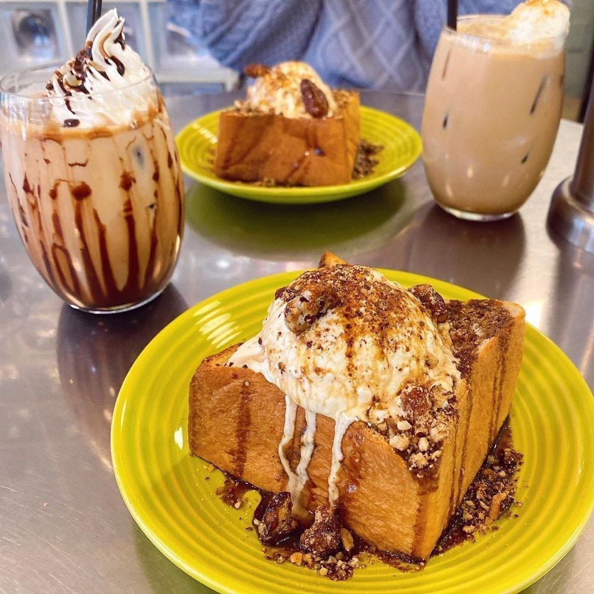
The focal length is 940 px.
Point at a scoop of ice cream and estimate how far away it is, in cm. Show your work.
Position in the image: (351, 345)
Endpoints: (242, 345), (454, 359)
Span in pixels = sqrt((454 - 242)**2 + (359 - 345)**2) = 212 px
Physical span ~ 8.6 cm
Depth = focal length * physical span / span in pixels = 940 * 8.6 / 212 = 38.1 cm
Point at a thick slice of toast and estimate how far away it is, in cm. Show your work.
Position in the image: (369, 456)
Endpoints: (196, 454), (507, 413)
Span in pixels = sqrt((507 - 196)**2 + (454 - 413)**2) = 314 px
Physical span ~ 13.4 cm
Depth = focal length * physical span / span in pixels = 940 * 13.4 / 314 = 40.1 cm
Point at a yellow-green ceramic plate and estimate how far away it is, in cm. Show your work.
Position in the image: (372, 131)
Endpoints: (183, 165), (420, 152)
Span in pixels = sqrt((420 - 183)**2 + (165 - 152)**2) = 237 px
Physical span ~ 16.5 cm
Depth = focal length * physical span / span in pixels = 940 * 16.5 / 237 = 65.4 cm
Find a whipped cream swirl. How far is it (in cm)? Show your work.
Position in the image: (101, 79)
Endpoints: (74, 126), (123, 19)
Span in pixels = sqrt((123 - 74)**2 + (126 - 19)**2) = 118 px
Physical span ~ 5.6 cm
Depth = focal length * physical span / span in pixels = 940 * 5.6 / 118 = 44.6 cm
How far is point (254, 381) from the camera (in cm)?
39.9
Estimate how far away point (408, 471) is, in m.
0.365
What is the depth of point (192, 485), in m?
0.400
